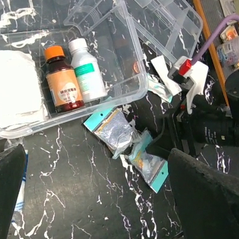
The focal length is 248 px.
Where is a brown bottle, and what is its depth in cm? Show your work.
Pixel: (61, 81)
Edges: (47, 82), (74, 74)
Span in the image = √((74 − 47)² + (82 − 74)²) = 28 px
Actual span ≈ 4.2 cm
Distance = focal length × actual span / span in the image = 248 × 4.2 / 28 = 37.2 cm
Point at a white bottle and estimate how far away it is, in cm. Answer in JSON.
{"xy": [87, 72], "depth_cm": 38.4}
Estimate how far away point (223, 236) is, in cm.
8.1
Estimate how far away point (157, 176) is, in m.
0.474
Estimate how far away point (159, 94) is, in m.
0.509
